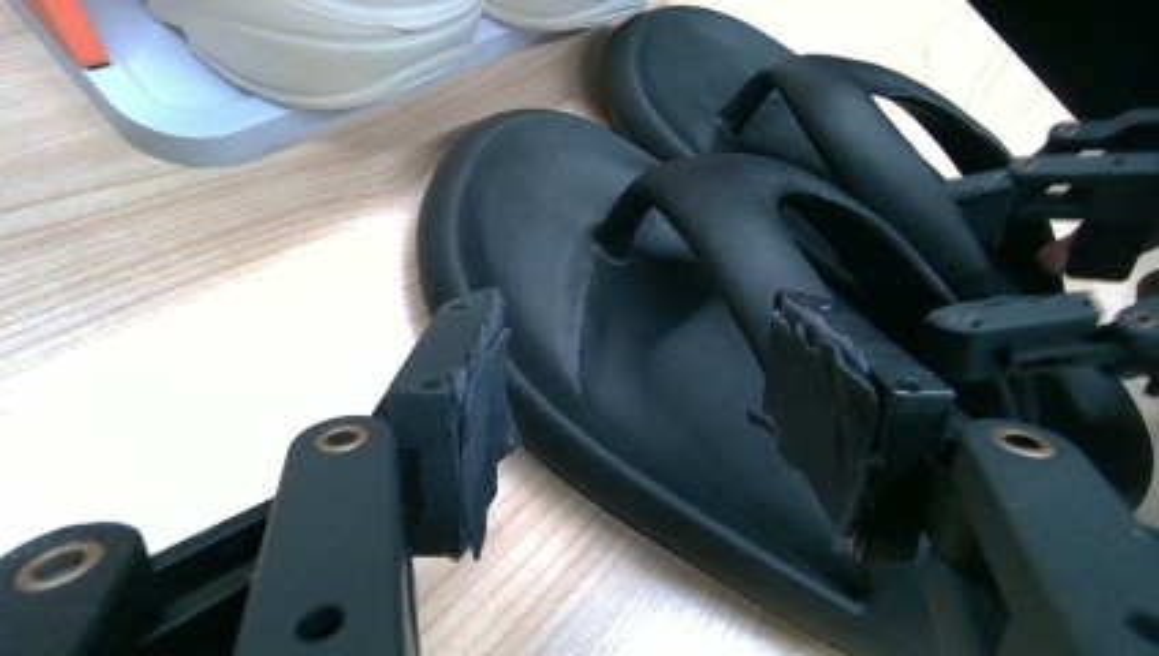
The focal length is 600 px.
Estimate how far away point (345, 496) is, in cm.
6.0
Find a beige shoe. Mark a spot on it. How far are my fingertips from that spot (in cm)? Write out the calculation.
Where the fingertips would meet: at (632, 338), depth ≈ 11.2 cm
Beige shoe: at (315, 53), depth ≈ 15.1 cm
Ahead = object depth − fingertip depth = 15.1 − 11.2 = 3.9 cm
Right of the fingertips ≈ -7.7 cm
Down from the fingertips ≈ -7.2 cm
Distance = √(ahead² + right² + down²) = √(3.9² + (-7.7)² + (-7.2)²) = 11.2 cm
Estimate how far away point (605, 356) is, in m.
0.17
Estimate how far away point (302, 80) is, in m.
0.16
